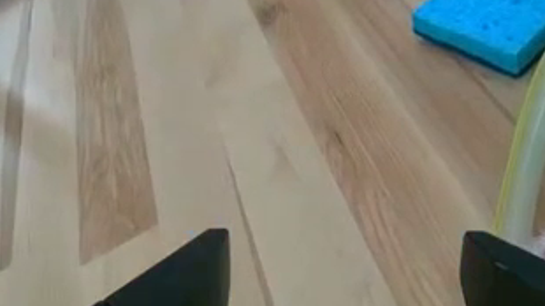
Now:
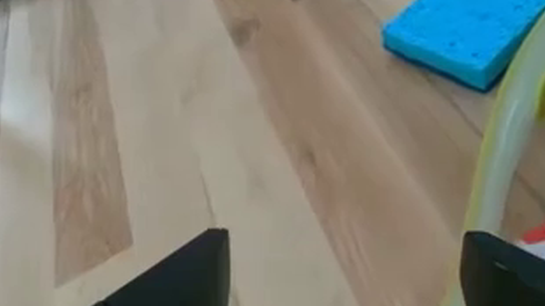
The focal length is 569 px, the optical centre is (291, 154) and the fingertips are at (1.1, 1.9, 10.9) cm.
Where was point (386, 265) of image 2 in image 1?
[415, 248]
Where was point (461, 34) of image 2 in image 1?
[493, 18]
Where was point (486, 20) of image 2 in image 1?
[518, 4]
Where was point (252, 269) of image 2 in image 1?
[277, 251]
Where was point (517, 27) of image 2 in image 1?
out of view
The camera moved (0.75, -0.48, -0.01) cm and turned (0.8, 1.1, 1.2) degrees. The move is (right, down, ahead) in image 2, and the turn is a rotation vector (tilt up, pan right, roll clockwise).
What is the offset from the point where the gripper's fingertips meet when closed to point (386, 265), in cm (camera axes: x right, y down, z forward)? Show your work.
Same point in image 1: (415, 248)
Lens distortion: small
Without the rotation = (415, 248) rotated by (-0.8, -1.1, -1.2) degrees = (406, 253)
Disparity in x = 406 - 386 = 20 px
Pixels from centre = 406 - 291 = 115 px
Depth = (focal length · move right - pixels from centre · move ahead) / disparity = (569 · 0.75 - 115 · (-0.01)) / 20 = (426.75 - (-1.15)) / 20 = 427.9 / 20 = 21.4 cm
Right of the camera = (x - centre x) · depth / focal length = (386 - 291) · 21.4 / 569 = 3.6 cm
Down from the camera = (y - centre y) · depth / focal length = (265 - 154) · 21.4 / 569 = 4.2 cm
From the fingertips = (right, down, depth) - fingertips = (3.6, 4.2, 21.4) - (1.1, 1.9, 10.9) = (2.5, 2.3, 10.5) cm
If I closed now, would that point be between the fingertips? no
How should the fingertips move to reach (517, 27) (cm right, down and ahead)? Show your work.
Same point in image 1: out of view, so can't triangulate
Depth ≈ 24.5 cm
Right of the camera = (x - centre x) · depth / focal length = (517 - 291) · 24.5 / 569 = 9.7 cm
Down from the camera = (y - centre y) · depth / focal length = (27 - 154) · 24.5 / 569 = -5.5 cm
From the fingertips = (right, down, depth) - fingertips = (9.7, -5.5, 24.5) - (1.1, 1.9, 10.9) = (8.6, -7.4, 13.6) cm
If I closed now, would that point be between the fingertips? no
